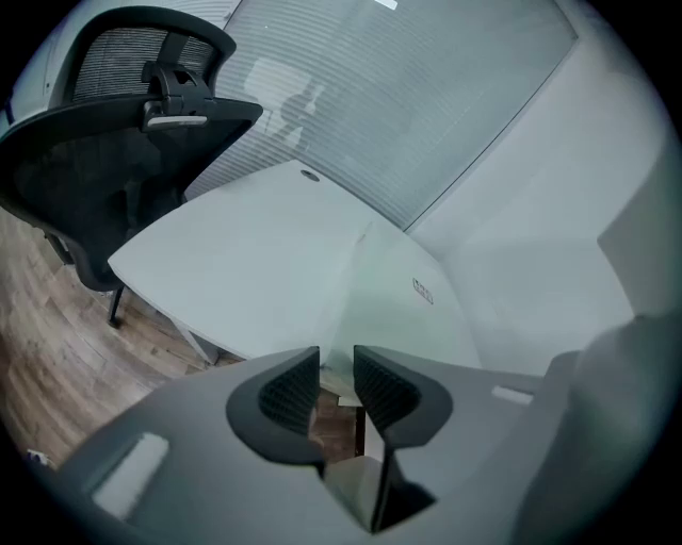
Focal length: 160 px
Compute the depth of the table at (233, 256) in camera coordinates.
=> 18.4 cm
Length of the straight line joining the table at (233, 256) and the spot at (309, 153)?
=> 51.8 cm
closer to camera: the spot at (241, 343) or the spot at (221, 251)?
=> The spot at (241, 343)
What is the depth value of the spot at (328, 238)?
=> 32.2 cm
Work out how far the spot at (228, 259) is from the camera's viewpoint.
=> 17.7 cm
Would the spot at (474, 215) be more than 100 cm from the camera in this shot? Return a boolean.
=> False
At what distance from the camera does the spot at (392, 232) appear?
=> 58.6 cm
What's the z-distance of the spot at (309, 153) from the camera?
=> 50.5 cm
